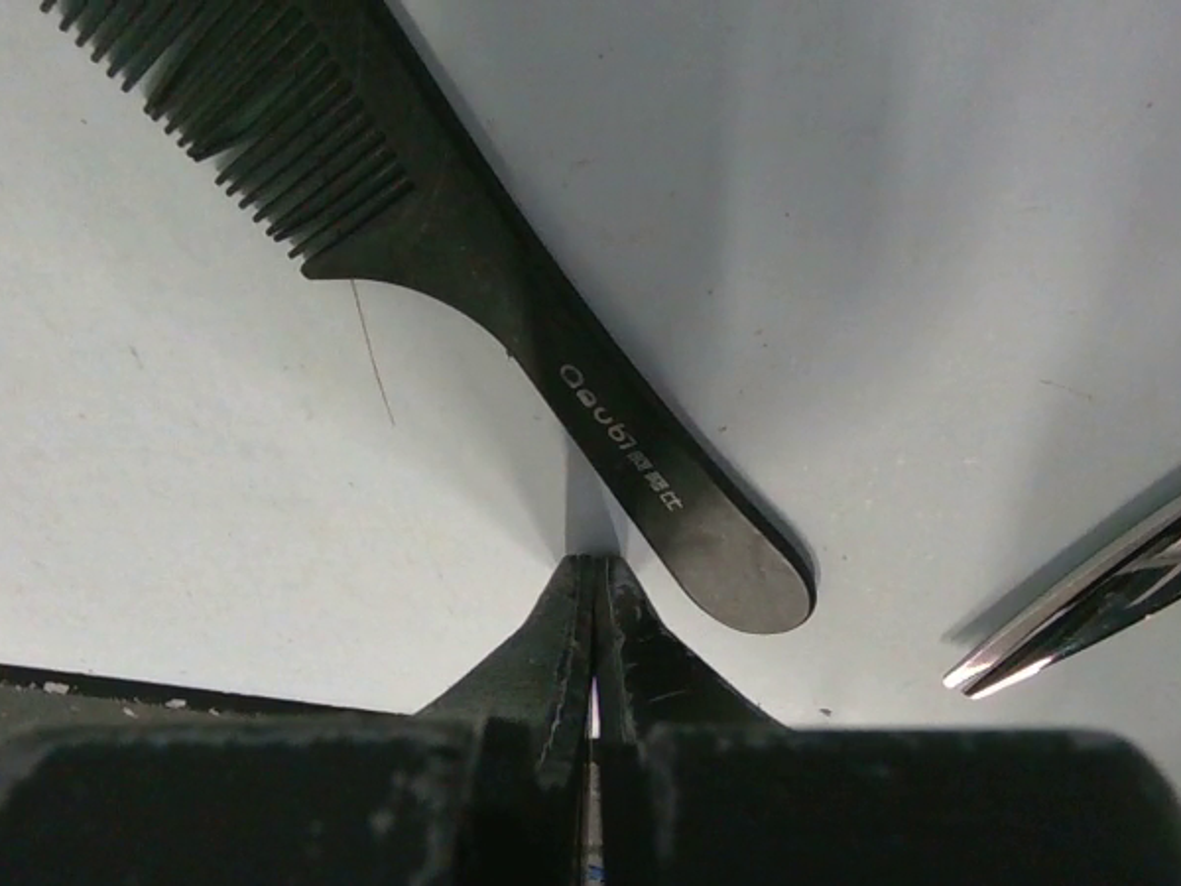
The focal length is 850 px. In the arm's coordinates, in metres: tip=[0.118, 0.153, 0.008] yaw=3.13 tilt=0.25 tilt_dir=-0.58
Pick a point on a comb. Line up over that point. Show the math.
Comb: at (294, 93)
Where the gripper would land: (597, 571)
Error right in the image ≈ -0.036 m
Error up in the image ≈ 0.080 m
Image right, in the arm's axes = (cos(yaw), sin(yaw)) = (cos(3.13), sin(3.13)) = (-1.000, 0.012)
Image up, in the arm's axes = (-sin(yaw), cos(yaw)) = (-0.012, -1.000)
Move = error right * image right + error up * image up = -0.036 * (-1.000, 0.012) + 0.080 * (-0.012, -1.000) = (0.035, -0.080) m
Goal = tip + move = (0.118, 0.153) + (0.035, -0.080) = (0.153, 0.073) m
Distance to move = sqrt(0.035^2 + (-0.080)^2) = 0.087 m
Already lined up (within 0.02 m)? 0.087 >= 0.02, so no
